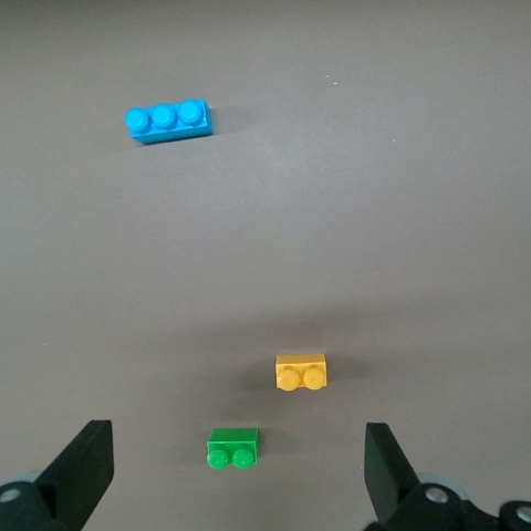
The yellow block at (298,370) stays put; if you carried the blue brick at (162,122) there, would you move it right or left across the image?
right
The gripper won't move. Which way, right or left in this image, does the green two-stud brick at (231,445) have to travel to get in line with it?
right
Judging by the image, which way, down or up, should the green two-stud brick at (231,445) go to reach the blue brick at (162,122)?
up
